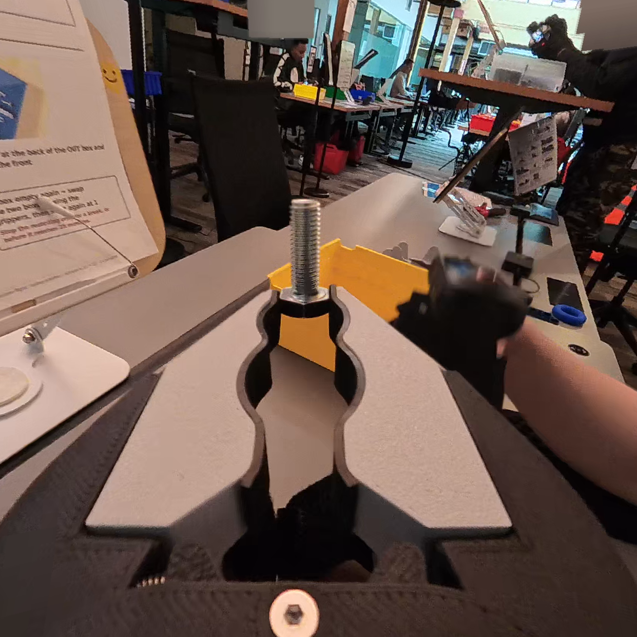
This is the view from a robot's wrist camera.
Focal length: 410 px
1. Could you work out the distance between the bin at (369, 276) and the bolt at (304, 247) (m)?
0.559 m
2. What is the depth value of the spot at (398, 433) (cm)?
7.9 cm
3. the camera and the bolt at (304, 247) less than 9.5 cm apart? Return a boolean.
False
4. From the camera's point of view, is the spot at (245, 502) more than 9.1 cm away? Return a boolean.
False
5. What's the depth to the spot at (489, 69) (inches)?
72.6 in
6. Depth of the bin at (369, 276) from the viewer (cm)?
68.4 cm
